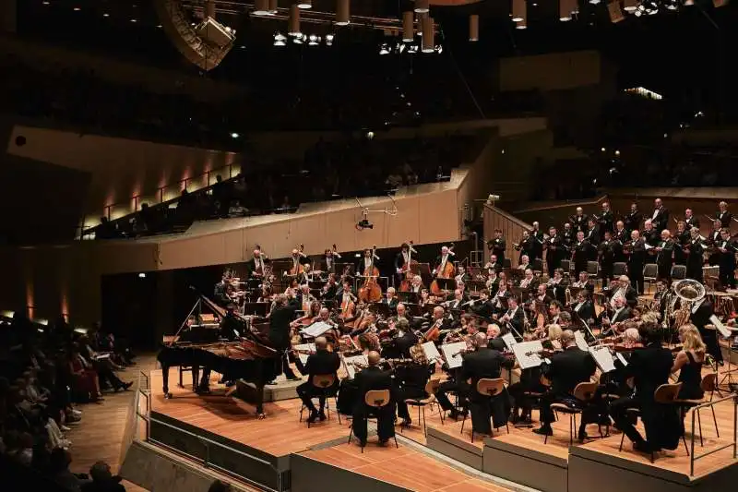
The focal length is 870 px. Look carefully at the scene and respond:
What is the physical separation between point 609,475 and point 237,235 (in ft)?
46.1

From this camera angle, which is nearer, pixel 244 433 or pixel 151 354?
pixel 244 433

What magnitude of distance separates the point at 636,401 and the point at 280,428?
488cm

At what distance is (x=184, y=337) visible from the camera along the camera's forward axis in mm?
12969

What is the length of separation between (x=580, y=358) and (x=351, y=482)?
2923 millimetres

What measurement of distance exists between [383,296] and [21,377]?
7.90 m

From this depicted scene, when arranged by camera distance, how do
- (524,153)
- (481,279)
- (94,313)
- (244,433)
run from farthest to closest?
(524,153) > (94,313) > (481,279) > (244,433)

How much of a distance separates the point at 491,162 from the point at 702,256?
994cm

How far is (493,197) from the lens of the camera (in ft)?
74.6

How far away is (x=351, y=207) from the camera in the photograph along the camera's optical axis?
22.4m

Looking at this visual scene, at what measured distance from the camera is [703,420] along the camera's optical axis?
10602 millimetres

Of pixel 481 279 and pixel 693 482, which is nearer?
pixel 693 482

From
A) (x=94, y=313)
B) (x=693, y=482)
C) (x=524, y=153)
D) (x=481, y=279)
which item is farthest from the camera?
(x=524, y=153)

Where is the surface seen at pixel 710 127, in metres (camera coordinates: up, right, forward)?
(3.03, 8.78, 22.39)

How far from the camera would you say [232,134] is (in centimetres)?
2544

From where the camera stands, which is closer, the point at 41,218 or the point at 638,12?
the point at 638,12

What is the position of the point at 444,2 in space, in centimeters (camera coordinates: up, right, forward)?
(346, 107, 1240)

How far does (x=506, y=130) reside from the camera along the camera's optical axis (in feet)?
82.1

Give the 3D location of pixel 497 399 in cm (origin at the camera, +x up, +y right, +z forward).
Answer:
(-182, 153, 1034)

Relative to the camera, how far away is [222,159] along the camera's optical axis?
25453mm

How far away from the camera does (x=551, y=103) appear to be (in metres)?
25.8

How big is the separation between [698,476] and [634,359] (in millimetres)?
1250

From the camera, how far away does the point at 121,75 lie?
23.4 metres
